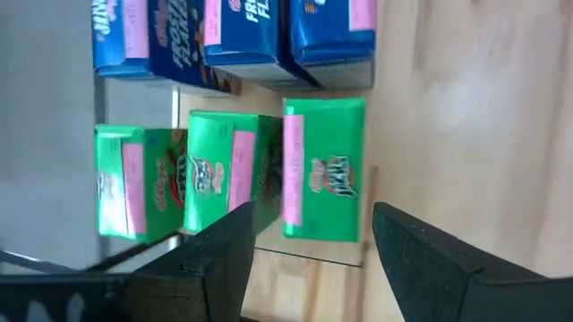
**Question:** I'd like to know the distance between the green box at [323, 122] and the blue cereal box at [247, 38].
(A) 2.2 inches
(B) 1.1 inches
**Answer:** (A)

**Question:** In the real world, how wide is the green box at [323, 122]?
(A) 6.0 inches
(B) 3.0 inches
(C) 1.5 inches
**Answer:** (C)

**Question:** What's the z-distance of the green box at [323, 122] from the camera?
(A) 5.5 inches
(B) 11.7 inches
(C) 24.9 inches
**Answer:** (A)

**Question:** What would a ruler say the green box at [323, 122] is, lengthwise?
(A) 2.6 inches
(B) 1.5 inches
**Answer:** (A)

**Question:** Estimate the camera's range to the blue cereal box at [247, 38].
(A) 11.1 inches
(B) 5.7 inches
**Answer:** (B)

